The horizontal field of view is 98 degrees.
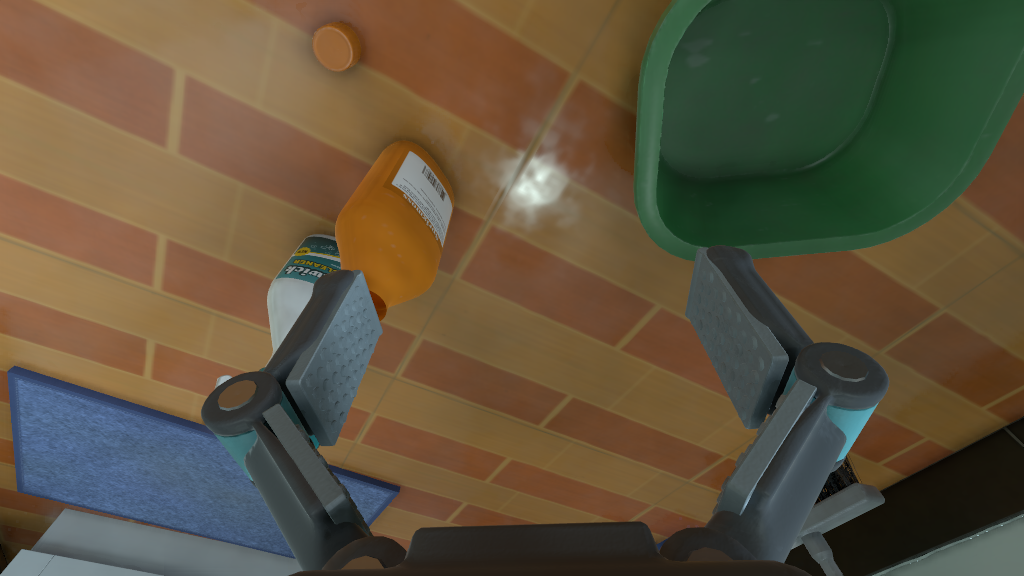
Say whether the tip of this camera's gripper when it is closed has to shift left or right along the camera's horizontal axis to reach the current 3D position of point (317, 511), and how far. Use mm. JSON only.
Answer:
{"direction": "left", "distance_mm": 37}

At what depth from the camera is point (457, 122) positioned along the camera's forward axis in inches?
18.73

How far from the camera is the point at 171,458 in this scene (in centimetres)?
84.2

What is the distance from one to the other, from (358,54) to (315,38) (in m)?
0.039

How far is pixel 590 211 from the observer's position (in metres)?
0.537

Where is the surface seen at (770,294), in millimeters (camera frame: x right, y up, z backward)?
(62, -2, -107)

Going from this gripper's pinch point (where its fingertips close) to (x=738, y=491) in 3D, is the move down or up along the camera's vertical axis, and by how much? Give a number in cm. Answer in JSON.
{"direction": "down", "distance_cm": 3.1}

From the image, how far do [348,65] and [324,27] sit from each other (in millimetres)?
35

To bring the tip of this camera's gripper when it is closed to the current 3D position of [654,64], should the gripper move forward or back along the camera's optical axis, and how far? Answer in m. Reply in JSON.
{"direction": "forward", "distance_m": 0.205}

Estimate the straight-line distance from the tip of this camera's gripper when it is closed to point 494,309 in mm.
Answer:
494

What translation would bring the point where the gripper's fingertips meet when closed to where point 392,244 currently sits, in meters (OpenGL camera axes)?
(-0.100, 0.035, -0.218)

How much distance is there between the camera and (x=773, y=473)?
2.81 inches

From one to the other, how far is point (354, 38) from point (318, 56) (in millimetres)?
38

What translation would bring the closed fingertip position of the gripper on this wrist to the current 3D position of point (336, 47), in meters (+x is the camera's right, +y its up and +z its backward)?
(-0.168, 0.224, -0.277)

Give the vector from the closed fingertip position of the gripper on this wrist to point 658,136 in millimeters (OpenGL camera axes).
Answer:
(118, 128, -238)

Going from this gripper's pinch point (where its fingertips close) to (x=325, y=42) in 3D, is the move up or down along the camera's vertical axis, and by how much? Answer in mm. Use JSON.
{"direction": "up", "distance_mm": 227}

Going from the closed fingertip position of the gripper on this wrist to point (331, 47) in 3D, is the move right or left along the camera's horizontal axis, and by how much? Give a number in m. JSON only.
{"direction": "left", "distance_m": 0.173}

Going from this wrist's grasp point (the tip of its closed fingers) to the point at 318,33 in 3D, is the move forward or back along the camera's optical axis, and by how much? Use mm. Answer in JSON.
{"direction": "forward", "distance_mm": 270}

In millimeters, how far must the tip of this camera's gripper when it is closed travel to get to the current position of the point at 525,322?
509

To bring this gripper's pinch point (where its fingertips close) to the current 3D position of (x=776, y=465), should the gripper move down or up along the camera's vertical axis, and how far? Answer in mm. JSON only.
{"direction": "down", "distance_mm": 28}
